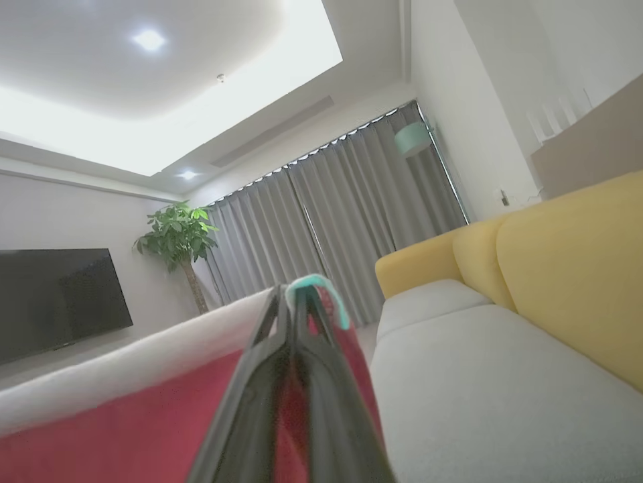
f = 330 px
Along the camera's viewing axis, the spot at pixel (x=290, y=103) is 3.37 m out.
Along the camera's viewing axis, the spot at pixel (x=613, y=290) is 0.61 m out.
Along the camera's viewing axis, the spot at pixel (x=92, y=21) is 1.89 m out.
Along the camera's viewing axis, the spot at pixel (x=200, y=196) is 4.23 m out.
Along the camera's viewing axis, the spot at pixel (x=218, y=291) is 4.16 m out.
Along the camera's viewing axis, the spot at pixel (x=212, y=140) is 3.43 m out.
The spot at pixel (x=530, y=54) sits 1.61 m from the camera.
